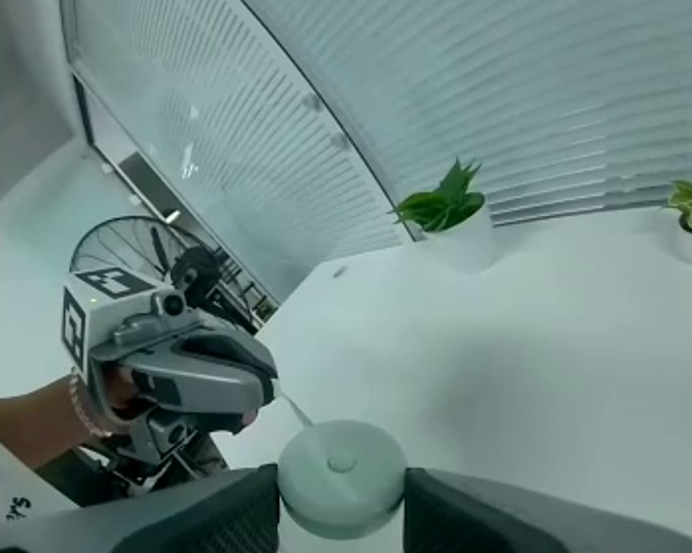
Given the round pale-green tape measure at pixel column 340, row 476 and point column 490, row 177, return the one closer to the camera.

round pale-green tape measure at pixel column 340, row 476

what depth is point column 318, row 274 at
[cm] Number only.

95.0

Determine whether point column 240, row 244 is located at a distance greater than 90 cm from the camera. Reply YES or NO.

YES

